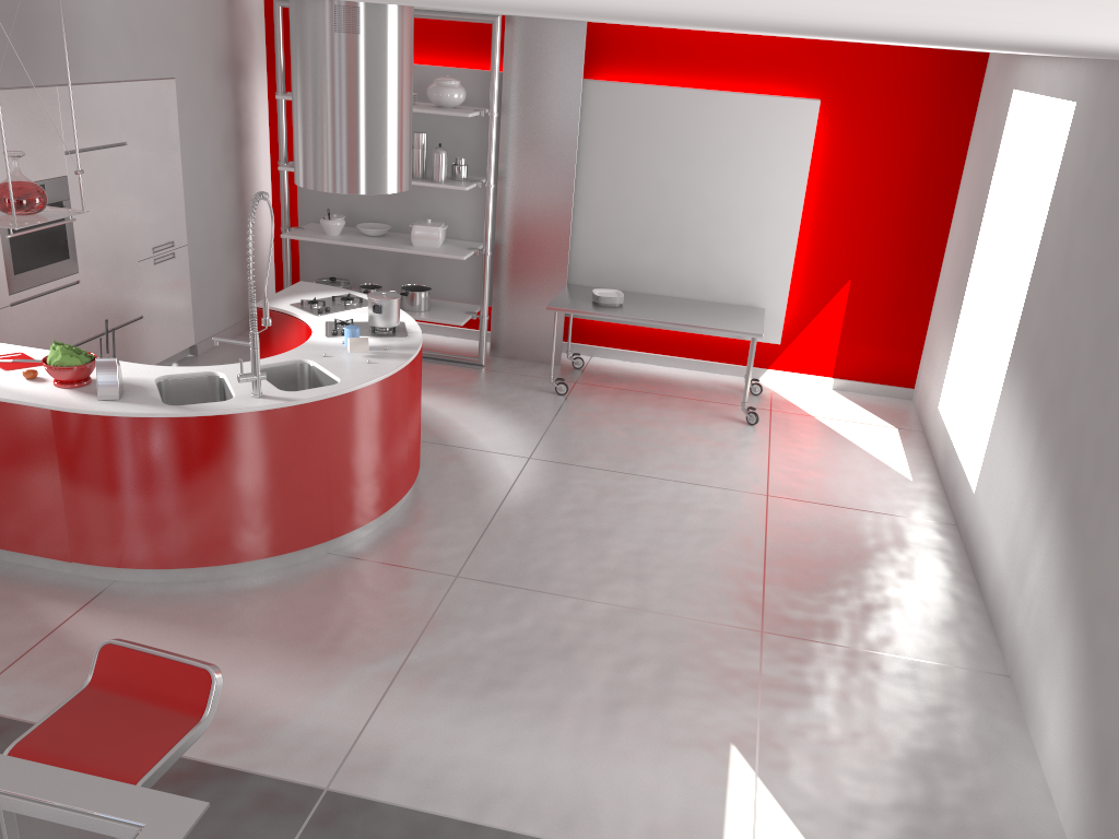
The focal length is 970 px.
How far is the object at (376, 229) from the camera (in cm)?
763.5
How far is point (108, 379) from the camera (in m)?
4.293
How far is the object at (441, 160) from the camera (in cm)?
709.1
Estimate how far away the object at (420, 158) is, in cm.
715.5
